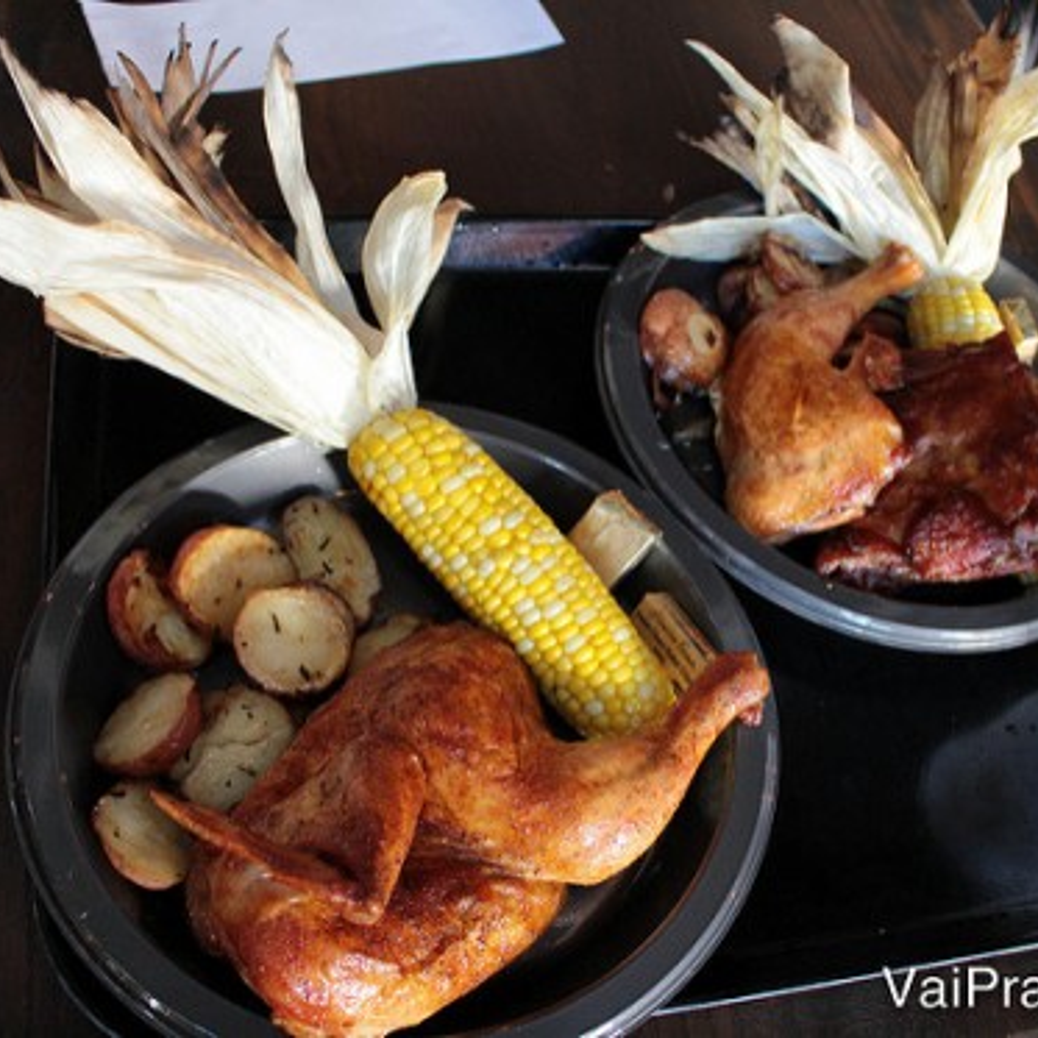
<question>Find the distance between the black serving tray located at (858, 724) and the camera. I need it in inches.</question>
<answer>24.4 in</answer>
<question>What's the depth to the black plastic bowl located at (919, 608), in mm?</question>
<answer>620 mm</answer>
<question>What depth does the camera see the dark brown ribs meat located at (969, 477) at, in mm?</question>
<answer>655 mm</answer>
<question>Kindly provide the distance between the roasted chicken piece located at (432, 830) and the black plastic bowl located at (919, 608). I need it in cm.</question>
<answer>20.9 cm</answer>
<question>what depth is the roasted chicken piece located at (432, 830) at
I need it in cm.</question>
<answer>52.3 cm</answer>
